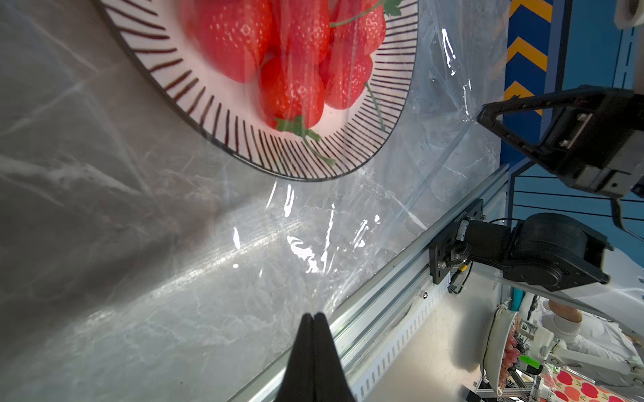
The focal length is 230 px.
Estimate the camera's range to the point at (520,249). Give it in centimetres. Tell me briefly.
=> The distance between the lens and the point at (520,249) is 29.9 cm.
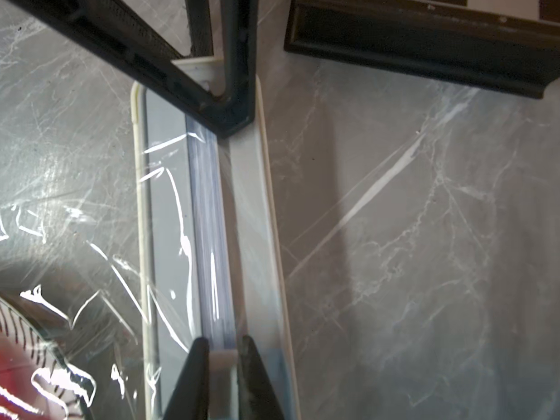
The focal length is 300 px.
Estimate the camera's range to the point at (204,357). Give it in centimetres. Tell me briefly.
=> The distance between the lens and the point at (204,357) is 8.5 cm.
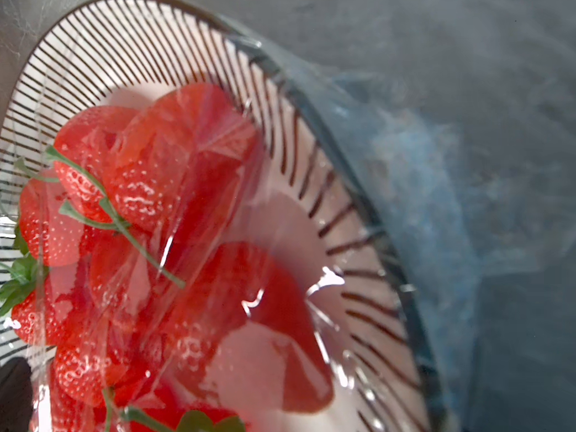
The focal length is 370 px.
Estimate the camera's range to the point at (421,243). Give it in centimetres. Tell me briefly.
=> The distance between the lens and the point at (421,243) is 10.5 cm.
